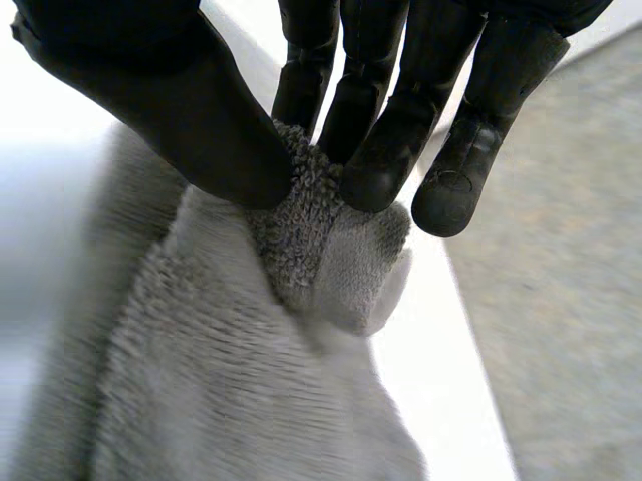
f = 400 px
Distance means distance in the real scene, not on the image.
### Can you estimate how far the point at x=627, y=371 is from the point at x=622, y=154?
~31.7 cm.

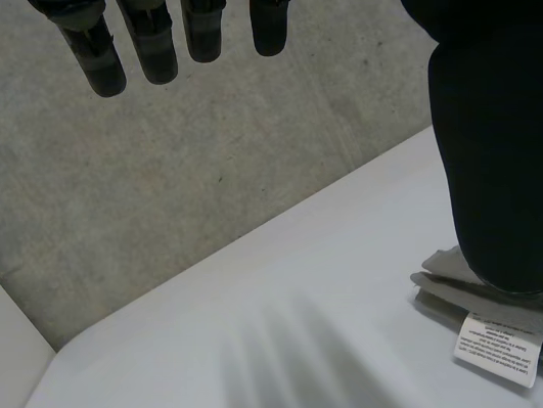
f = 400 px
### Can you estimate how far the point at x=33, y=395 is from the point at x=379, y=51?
~71.3 cm.

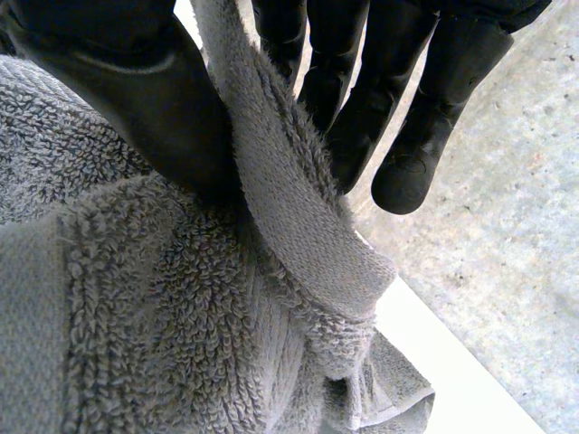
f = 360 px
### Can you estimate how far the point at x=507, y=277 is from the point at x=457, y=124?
~26.4 cm.

